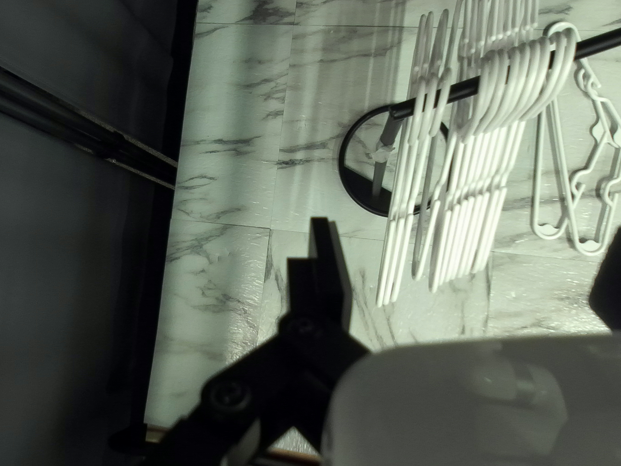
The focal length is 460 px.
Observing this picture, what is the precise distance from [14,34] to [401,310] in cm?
58.2

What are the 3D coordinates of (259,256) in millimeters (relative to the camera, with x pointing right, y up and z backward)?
(-75, -34, -688)

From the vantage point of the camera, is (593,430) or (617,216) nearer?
(593,430)

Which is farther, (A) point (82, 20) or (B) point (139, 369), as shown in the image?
(B) point (139, 369)

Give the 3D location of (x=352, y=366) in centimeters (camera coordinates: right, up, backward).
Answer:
(0.8, -2.5, -8.8)

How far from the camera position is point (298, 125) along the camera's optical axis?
0.702 meters

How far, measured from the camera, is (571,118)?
2.166 ft

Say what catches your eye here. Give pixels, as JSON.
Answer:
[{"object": "hanging hangers", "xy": [470, 206]}]

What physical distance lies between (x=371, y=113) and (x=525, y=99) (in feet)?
1.213

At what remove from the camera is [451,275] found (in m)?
0.445

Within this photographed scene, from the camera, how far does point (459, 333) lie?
64.9 cm

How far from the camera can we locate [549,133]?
66.1cm

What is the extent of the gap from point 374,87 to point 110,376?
2.030 feet

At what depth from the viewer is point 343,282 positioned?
0.389 ft

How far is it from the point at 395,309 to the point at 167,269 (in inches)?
13.29

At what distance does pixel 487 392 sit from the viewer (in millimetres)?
76

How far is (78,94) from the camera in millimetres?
628

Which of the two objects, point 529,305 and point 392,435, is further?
point 529,305
